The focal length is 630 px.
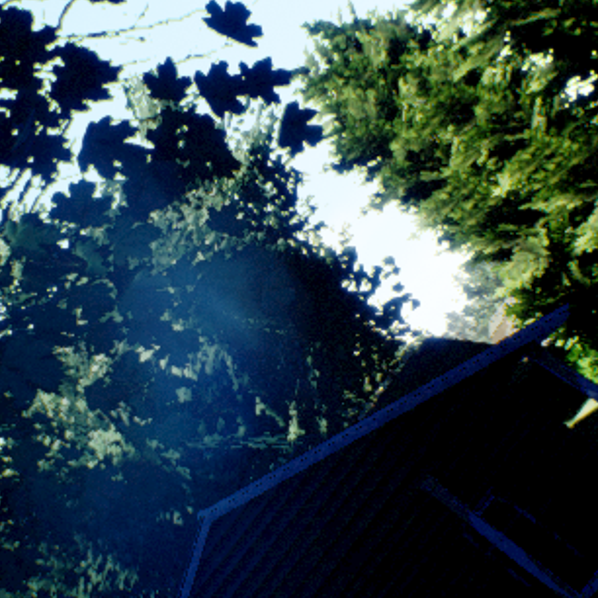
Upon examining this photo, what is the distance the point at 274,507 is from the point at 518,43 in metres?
15.2

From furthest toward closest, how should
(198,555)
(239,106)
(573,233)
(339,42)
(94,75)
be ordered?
(339,42)
(573,233)
(198,555)
(239,106)
(94,75)

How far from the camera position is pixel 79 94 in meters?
4.36

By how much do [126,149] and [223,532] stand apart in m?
7.22

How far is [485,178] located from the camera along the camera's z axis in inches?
1026

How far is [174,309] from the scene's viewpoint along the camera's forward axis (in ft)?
16.7

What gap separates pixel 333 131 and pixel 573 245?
11.3 meters

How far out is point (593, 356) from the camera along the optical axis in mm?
25697

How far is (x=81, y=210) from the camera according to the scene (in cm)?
430

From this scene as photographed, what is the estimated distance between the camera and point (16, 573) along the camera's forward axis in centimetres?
433

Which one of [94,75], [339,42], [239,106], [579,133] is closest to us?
[94,75]

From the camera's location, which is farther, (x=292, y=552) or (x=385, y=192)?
(x=385, y=192)

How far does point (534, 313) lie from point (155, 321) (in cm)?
2371

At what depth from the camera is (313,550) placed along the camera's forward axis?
956 cm

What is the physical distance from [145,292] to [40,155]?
3.94ft

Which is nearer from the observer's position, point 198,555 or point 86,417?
point 198,555

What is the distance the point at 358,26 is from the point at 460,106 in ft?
65.5

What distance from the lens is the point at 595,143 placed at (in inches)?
832

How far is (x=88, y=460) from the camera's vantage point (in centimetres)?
2116

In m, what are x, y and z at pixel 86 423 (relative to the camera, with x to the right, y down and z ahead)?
(-8.73, 5.08, 24.64)

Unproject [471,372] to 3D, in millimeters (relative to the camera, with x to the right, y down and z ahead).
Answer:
(2405, 1049, 9239)

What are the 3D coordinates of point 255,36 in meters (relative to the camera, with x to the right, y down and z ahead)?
(-0.38, -2.15, 5.15)

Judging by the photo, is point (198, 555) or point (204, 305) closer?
point (204, 305)
